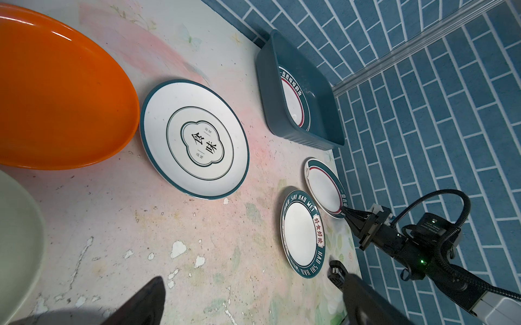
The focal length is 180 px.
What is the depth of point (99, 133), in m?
0.201
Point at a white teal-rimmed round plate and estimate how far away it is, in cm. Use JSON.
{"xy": [190, 127], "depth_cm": 28.6}
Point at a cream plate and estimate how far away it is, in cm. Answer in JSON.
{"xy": [324, 185], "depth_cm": 57.7}
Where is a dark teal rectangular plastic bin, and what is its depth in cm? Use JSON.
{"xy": [332, 134], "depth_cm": 63.3}
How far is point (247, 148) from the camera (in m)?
0.348
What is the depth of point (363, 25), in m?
0.523
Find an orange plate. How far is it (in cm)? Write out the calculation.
Pixel: (69, 106)
Edges: (69, 27), (69, 168)
Apparent span = 168 - 27 = 141 px
True span: about 14.3 cm
Distance = focal length * true span / apparent span = 180 * 14.3 / 141 = 18.3 cm
